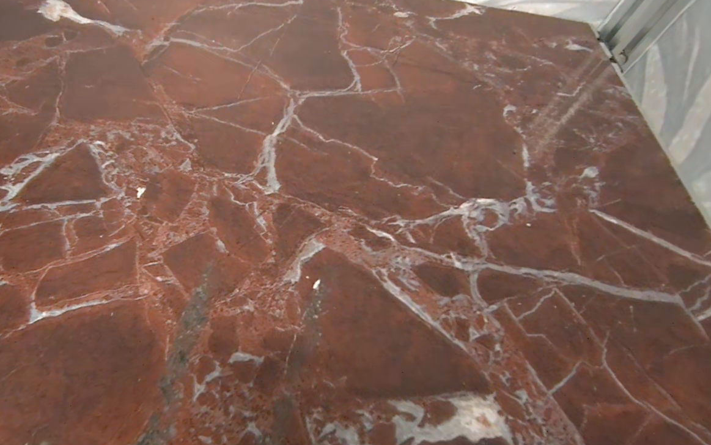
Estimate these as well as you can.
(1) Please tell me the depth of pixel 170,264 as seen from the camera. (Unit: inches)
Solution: Looks like 7.2in.
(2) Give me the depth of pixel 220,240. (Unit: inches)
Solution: Maybe 7.8in.
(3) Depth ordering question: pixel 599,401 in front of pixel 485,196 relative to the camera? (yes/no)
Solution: yes
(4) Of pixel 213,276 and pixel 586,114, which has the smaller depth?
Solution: It's pixel 213,276.
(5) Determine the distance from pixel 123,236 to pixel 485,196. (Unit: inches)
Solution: Somewhere around 8.2in.
